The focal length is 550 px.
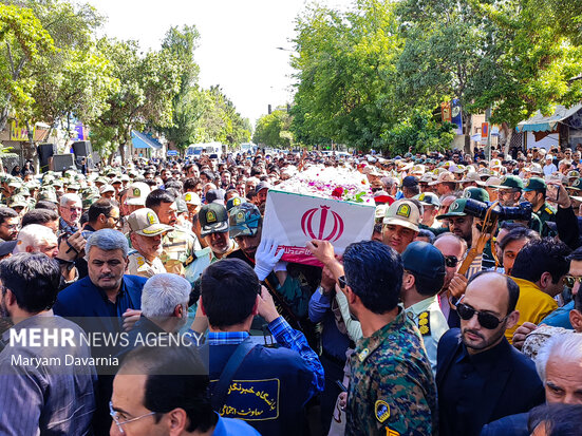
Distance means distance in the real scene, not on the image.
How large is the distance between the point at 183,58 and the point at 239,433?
61239 mm

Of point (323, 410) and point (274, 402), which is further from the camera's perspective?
point (323, 410)

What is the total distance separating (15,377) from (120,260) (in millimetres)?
1505

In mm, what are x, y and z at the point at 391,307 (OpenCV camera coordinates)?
(491, 439, 2692)

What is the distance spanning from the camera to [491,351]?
281cm

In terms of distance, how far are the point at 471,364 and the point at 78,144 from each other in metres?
28.8

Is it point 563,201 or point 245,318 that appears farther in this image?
point 563,201

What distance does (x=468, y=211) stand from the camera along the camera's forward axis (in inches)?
214

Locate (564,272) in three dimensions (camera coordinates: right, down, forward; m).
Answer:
(2.03, 0.41, 4.06)

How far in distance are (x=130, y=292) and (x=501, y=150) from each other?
83.4ft

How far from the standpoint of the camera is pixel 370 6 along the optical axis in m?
32.9

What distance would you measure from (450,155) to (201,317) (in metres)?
22.9

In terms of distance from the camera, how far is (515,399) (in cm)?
263

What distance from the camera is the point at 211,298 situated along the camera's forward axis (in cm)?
280

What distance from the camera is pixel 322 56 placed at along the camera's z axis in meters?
32.1

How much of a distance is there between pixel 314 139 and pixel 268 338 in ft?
162

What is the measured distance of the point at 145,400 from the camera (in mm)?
2064

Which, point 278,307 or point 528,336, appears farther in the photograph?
point 278,307

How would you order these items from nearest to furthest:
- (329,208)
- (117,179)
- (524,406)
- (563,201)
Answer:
(524,406) < (329,208) < (563,201) < (117,179)

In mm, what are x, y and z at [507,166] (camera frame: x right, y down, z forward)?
(6454, -1542, 16326)

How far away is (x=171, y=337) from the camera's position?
291 cm

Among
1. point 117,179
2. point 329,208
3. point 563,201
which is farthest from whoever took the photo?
point 117,179

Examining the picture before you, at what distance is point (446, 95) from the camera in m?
23.2
